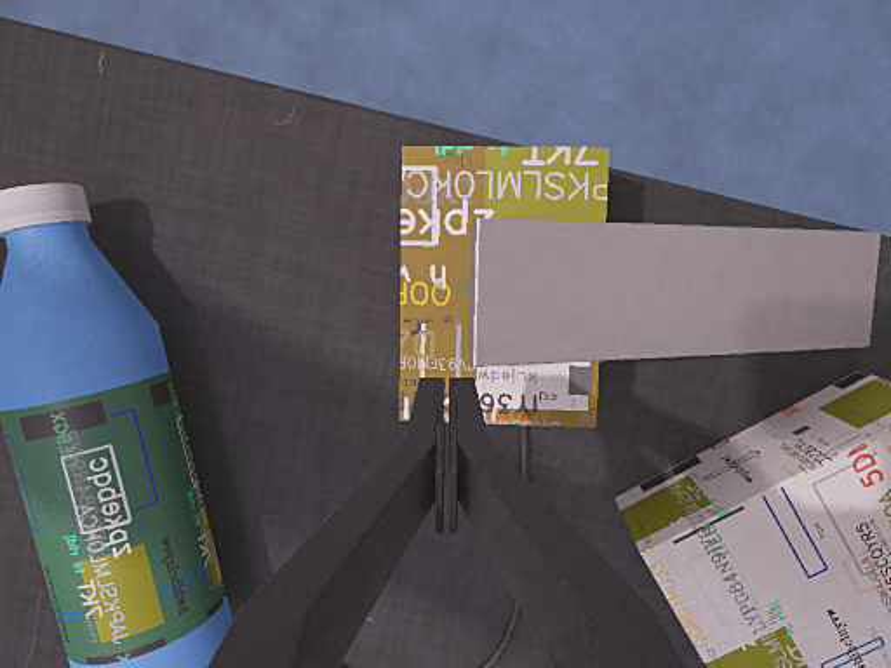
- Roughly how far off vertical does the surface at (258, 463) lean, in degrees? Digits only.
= 90
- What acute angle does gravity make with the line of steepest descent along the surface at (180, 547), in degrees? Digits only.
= 24
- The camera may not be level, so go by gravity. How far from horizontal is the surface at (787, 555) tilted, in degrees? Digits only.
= 0
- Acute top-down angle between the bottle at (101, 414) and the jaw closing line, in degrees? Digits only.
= 78
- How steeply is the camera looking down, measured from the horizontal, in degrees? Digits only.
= 82
